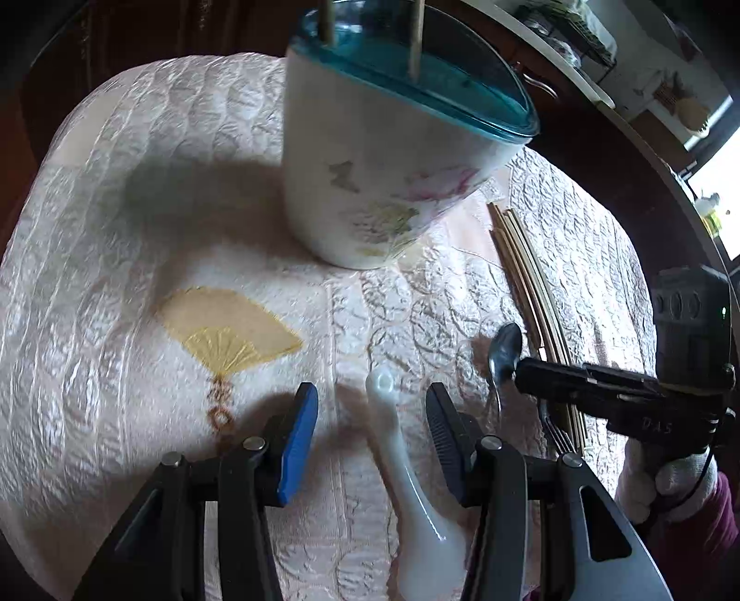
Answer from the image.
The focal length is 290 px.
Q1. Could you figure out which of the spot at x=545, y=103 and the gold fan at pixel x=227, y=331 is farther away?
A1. The spot at x=545, y=103.

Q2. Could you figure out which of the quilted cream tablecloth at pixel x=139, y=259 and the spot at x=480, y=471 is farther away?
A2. The quilted cream tablecloth at pixel x=139, y=259.

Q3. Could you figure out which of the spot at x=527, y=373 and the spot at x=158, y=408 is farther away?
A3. The spot at x=527, y=373.

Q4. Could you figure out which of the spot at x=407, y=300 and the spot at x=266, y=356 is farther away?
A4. The spot at x=407, y=300.

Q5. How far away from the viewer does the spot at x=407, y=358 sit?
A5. ~6.1 inches.

